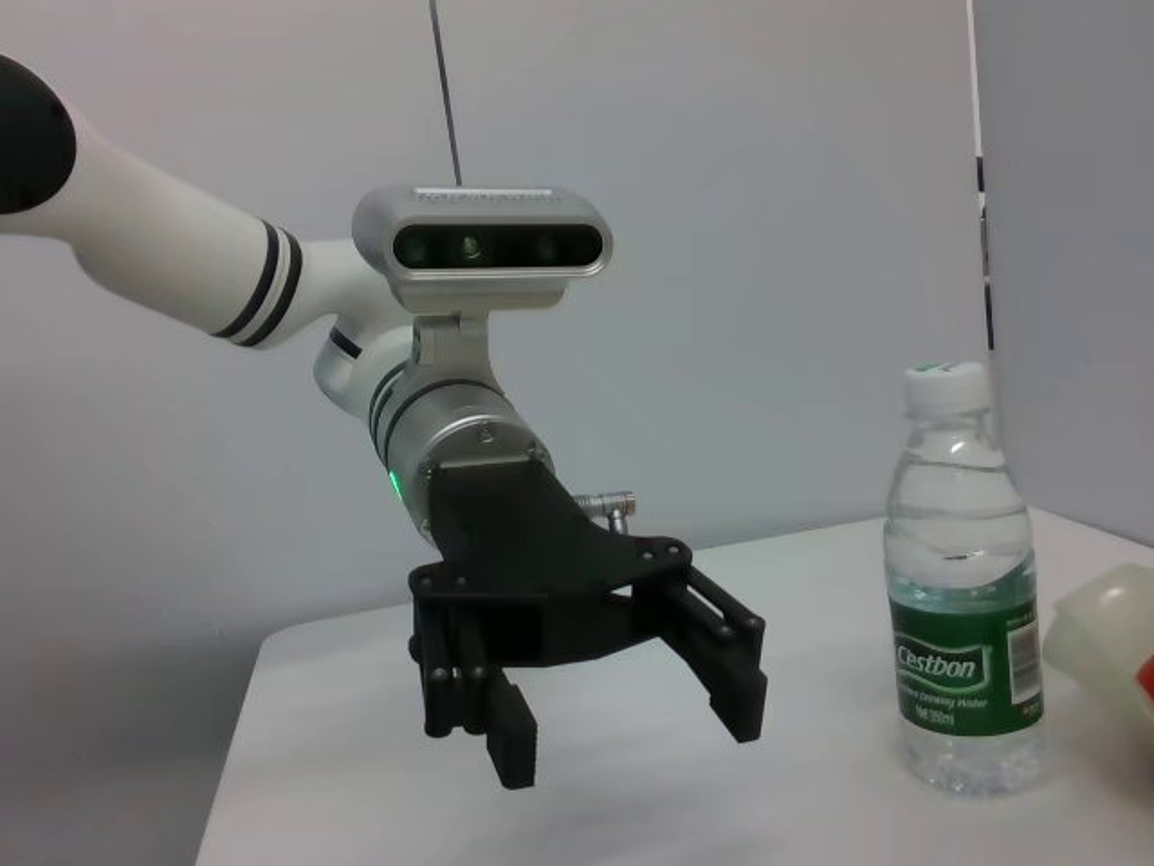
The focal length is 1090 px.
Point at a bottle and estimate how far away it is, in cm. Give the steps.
Pixel: (960, 542)
Edge pixels: (944, 366), (978, 794)
Size in pixels = √((978 - 944)² + (794 - 366)²) = 429 px
Physical size ≈ 17.9 cm
Distance = focal length · physical size / size in pixels = 1090 · 17.9 / 429 = 45.5 cm
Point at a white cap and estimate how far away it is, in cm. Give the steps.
Pixel: (940, 388)
Edge pixels: (947, 363), (947, 414)
Size in pixels = 414 - 363 = 51 px
Physical size ≈ 2.1 cm
Distance = focal length · physical size / size in pixels = 1090 · 2.1 / 51 = 44.9 cm
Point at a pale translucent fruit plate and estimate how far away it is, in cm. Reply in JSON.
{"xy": [1100, 639], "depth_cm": 51.2}
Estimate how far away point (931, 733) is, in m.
0.464
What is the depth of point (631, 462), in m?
0.871
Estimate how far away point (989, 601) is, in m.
0.443
